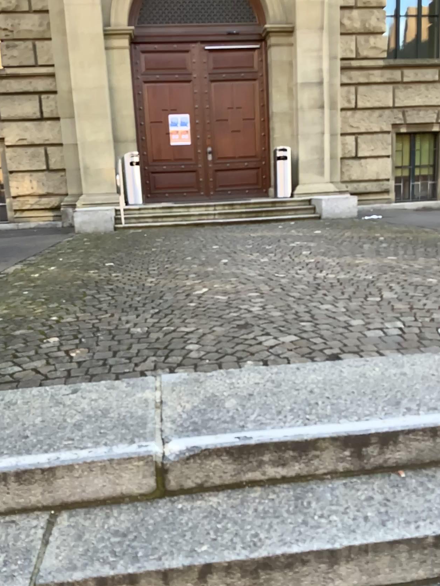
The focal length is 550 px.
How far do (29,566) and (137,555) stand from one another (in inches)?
10.9

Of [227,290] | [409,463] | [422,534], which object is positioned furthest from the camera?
[227,290]

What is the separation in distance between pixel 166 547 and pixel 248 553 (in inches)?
8.6

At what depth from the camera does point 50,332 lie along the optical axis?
3.21 m

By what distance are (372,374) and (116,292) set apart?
245 centimetres

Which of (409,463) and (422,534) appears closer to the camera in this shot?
(422,534)

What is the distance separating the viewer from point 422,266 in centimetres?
448

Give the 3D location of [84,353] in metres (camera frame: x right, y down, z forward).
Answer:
(-0.67, 0.30, 2.75)

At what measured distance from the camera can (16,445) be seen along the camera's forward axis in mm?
1790

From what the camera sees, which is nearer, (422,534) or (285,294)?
(422,534)

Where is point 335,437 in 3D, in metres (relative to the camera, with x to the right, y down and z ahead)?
(0.37, 0.46, 1.76)

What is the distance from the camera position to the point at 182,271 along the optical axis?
488 cm

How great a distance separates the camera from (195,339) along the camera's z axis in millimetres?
2886

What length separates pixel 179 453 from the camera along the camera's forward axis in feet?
5.65

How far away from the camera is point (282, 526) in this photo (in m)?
1.51

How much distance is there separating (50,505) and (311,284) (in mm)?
2804

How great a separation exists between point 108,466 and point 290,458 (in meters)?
0.57

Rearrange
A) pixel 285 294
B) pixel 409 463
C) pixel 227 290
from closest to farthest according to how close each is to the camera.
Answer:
pixel 409 463 < pixel 285 294 < pixel 227 290

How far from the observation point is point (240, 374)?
2.34 metres

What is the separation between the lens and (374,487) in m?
1.67

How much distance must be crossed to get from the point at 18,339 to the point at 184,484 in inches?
68.3

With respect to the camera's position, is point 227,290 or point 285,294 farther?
point 227,290

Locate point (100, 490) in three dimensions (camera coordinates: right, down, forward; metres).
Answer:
(-0.36, 0.60, 1.68)
